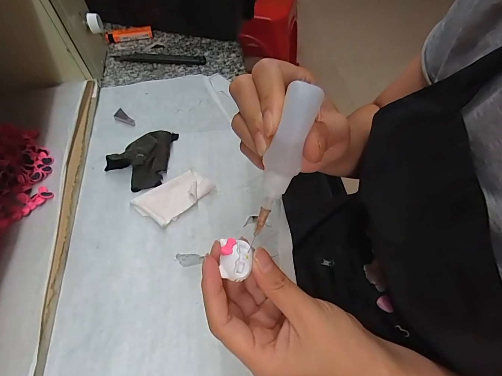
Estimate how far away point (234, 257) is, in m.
0.179
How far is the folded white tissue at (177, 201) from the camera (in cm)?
33.3
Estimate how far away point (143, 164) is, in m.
0.341
